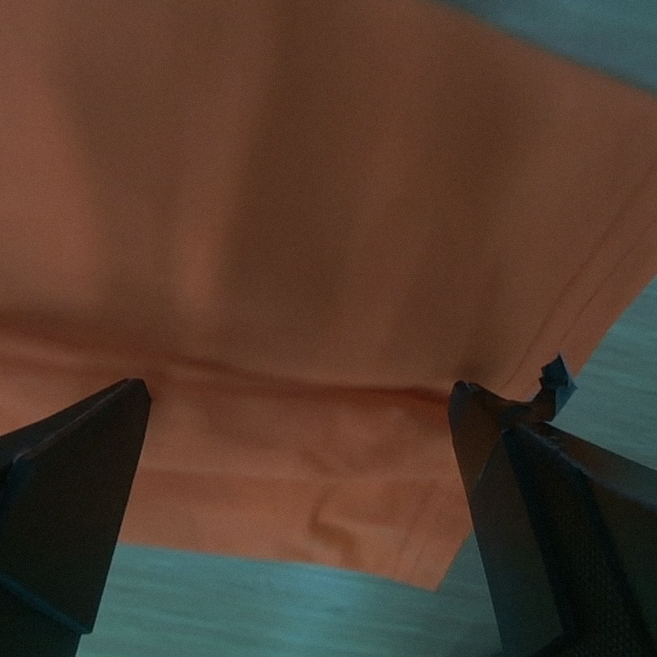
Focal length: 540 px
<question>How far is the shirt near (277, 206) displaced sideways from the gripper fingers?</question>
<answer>left: 0.5 centimetres</answer>
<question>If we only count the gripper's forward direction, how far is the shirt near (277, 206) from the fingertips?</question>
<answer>3.6 centimetres</answer>
